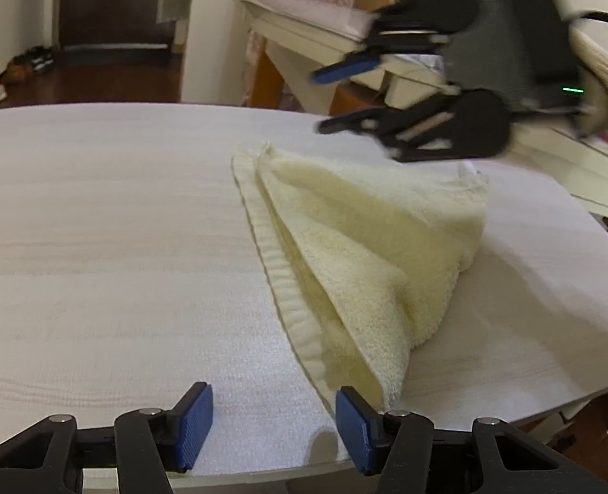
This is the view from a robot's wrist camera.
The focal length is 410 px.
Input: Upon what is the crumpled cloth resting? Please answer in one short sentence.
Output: The cloth is resting on a white tabletop.
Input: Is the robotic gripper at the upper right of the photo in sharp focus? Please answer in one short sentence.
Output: No, the gripper at the upper right appears blurred.
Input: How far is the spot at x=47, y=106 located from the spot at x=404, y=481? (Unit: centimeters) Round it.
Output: 47
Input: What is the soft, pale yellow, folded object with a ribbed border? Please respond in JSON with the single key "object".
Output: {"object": "towel"}
